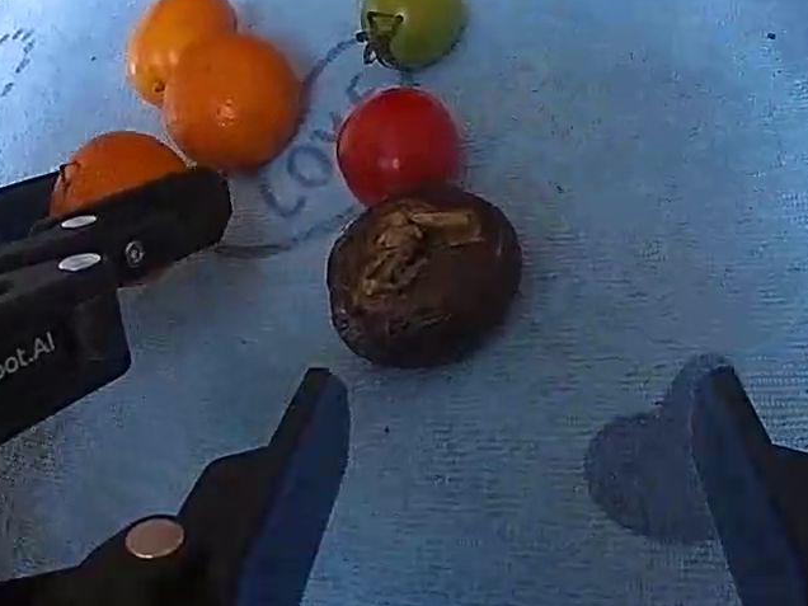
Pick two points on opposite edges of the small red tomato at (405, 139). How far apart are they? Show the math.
Real size: about 2.8 cm
Edge pixels: (338, 160), (454, 125)
Apparent size = sqrt((454 - 338)^2 + (160 - 125)^2) = 121 px
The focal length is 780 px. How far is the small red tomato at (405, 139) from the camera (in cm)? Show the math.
Distance from the camera = focal length * real size / apparent size = 780 * 2.8 / 121 = 18.0 cm
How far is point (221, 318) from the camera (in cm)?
17.9
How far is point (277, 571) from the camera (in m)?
0.081
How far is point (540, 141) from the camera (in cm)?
19.1
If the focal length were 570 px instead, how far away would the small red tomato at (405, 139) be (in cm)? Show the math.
Distance from the camera = focal length * real size / apparent size = 570 * 2.8 / 121 = 13.2 cm
